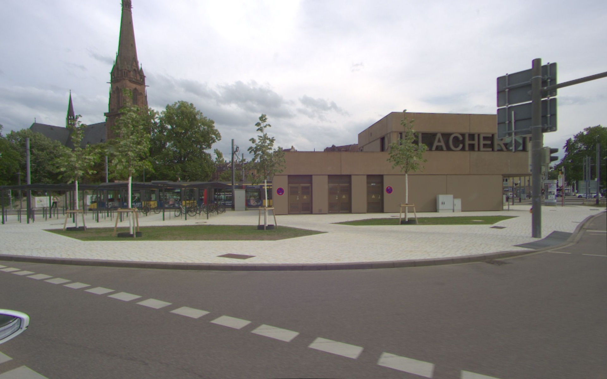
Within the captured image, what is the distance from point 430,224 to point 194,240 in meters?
12.3

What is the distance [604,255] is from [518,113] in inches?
232

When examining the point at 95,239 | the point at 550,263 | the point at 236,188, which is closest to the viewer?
the point at 550,263

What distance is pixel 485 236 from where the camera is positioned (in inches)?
451

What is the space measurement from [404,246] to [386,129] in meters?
17.5

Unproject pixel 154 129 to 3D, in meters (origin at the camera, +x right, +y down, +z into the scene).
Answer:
(-33.80, -14.20, 70.11)

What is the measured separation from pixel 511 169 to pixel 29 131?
297 ft

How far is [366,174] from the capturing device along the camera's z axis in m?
23.7

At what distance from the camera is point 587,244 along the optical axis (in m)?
10.2

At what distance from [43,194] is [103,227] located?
59747mm

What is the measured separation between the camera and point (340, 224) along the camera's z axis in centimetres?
1800

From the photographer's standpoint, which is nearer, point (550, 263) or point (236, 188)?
point (550, 263)

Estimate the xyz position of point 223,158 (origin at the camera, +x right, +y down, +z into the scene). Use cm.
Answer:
(-1793, -782, 6916)

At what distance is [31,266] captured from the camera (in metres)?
6.93

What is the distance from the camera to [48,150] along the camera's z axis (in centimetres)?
6915

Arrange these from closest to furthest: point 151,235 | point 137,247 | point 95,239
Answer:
1. point 137,247
2. point 95,239
3. point 151,235

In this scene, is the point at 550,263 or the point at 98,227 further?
the point at 98,227

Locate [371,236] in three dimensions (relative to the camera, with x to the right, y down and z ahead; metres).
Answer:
(2.55, 1.50, 11.74)

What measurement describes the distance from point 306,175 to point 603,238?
54.0 feet

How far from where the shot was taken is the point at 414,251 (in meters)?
8.32

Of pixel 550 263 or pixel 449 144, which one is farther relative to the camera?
pixel 449 144

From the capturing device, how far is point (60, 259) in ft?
24.6

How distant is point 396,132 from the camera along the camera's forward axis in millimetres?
23919
